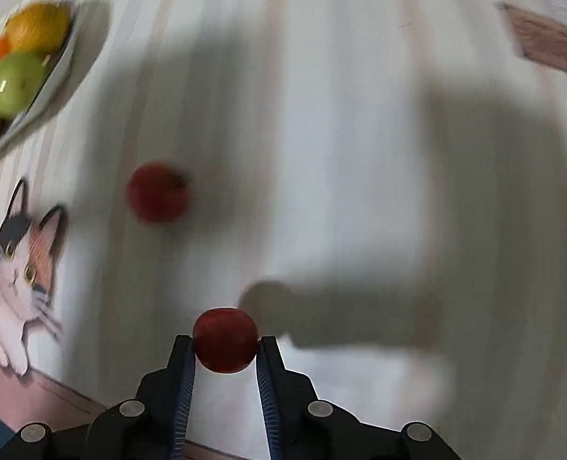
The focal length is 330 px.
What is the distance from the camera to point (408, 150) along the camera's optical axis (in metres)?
0.145

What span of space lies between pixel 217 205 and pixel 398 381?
0.394ft

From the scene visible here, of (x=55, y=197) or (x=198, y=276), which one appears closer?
(x=198, y=276)

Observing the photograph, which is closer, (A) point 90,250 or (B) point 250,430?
(B) point 250,430

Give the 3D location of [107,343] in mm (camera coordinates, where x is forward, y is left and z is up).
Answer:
(166, 102, -66)

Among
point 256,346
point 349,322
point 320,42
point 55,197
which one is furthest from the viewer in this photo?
point 55,197

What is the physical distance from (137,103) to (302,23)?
0.372 ft

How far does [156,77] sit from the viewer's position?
186mm

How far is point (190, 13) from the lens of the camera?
0.189 metres

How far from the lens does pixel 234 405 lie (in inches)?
5.70

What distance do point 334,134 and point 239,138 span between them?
0.048 metres

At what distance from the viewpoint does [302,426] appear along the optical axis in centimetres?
7.1

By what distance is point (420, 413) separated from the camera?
0.125 meters

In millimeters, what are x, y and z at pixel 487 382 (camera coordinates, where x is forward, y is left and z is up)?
(120, -99, -65)

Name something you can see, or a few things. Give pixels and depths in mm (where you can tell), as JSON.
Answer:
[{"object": "small card", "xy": [555, 44]}, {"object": "small red fruit", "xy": [225, 340], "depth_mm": 107}]

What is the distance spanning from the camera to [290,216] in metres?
0.153

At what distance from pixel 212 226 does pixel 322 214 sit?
55 mm

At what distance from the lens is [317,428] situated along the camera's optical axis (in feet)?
0.225
